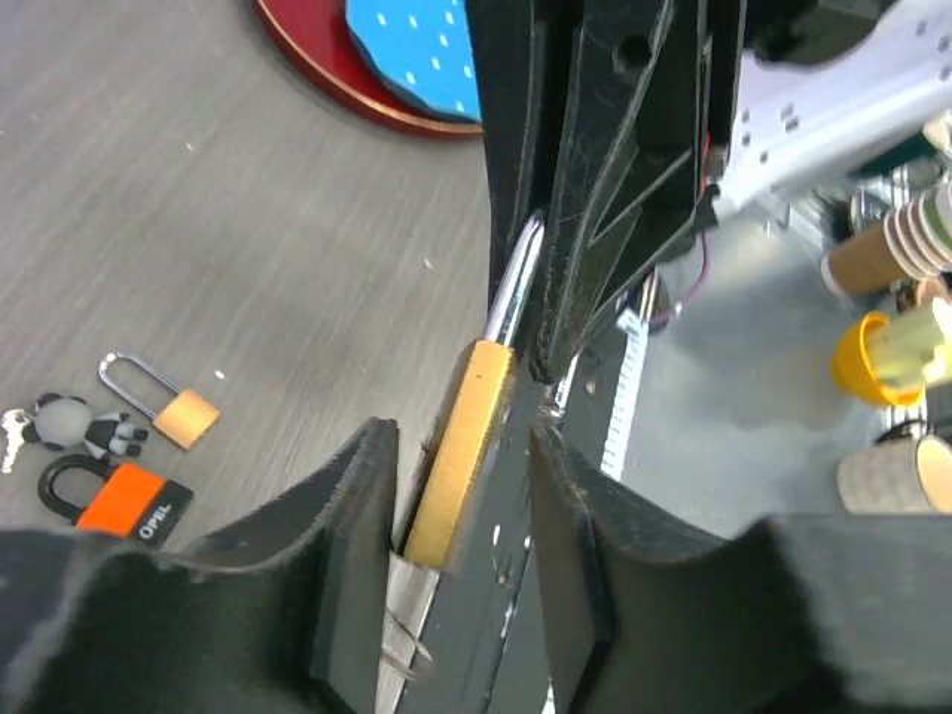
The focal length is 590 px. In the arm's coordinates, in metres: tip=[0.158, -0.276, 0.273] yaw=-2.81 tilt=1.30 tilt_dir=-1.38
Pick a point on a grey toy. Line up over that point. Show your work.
Grey toy: pixel (61, 424)
Going straight down, the gripper lands at: (464, 431)
Gap right in the image ≈ -0.129 m
Gap up in the image ≈ 0.050 m
Image right, in the arm's axes = (cos(yaw), sin(yaw)) = (cos(-2.81), sin(-2.81)) = (-0.946, -0.326)
Image up, in the arm's axes = (-sin(yaw), cos(yaw)) = (0.326, -0.946)
Move = gap right × image right + gap up × image up = -0.129 × (-0.946, -0.326) + 0.050 × (0.326, -0.946) = (0.138, -0.005) m
Target = tip + move = (0.158, -0.276) + (0.138, -0.005) = (0.296, -0.281) m
Length of the move = √(0.138² + (-0.005)²) = 0.138 m
Already lined up (within 0.02 m)? 0.138 ≥ 0.02, so no
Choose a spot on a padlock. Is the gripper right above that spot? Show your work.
Padlock: pixel (186, 417)
Going straight down, the gripper lands at: (464, 431)
Gap right in the image ≈ -0.068 m
Gap up in the image ≈ 0.064 m
Image right, in the arm's axes = (cos(yaw), sin(yaw)) = (cos(-2.81), sin(-2.81)) = (-0.946, -0.326)
Image up, in the arm's axes = (-sin(yaw), cos(yaw)) = (0.326, -0.946)
Move = gap right × image right + gap up × image up = -0.068 × (-0.946, -0.326) + 0.064 × (0.326, -0.946) = (0.085, -0.038) m
Target = tip + move = (0.158, -0.276) + (0.085, -0.038) = (0.243, -0.314) m
Length of the move = √(0.085² + (-0.038)²) = 0.093 m
Lined up (within 0.02 m)? 0.093 ≥ 0.02, so no
